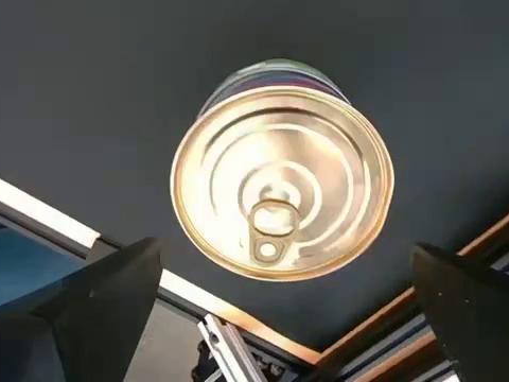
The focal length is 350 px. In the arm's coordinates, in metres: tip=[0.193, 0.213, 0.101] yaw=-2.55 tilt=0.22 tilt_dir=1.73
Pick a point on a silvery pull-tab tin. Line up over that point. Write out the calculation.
Silvery pull-tab tin: pixel (282, 176)
Going straight down, the gripper lands at: (289, 199)
Offset right in the image ~ -0.003 m
Offset up in the image ~ 0.010 m
Image right, in the arm's axes = (cos(yaw), sin(yaw)) = (cos(-2.55), sin(-2.55)) = (-0.830, -0.558)
Image up, in the arm's axes = (-sin(yaw), cos(yaw)) = (0.558, -0.830)
Move = offset right * image right + offset up * image up = -0.003 * (-0.830, -0.558) + 0.010 * (0.558, -0.830) = (0.008, -0.007) m
Goal = tip + move = (0.193, 0.213) + (0.008, -0.007) = (0.201, 0.206) m
Length of the move = sqrt(0.008**2 + (-0.007)**2) = 0.011 m
Lined up before moving (within 0.02 m)? 0.011 < 0.02, so yes
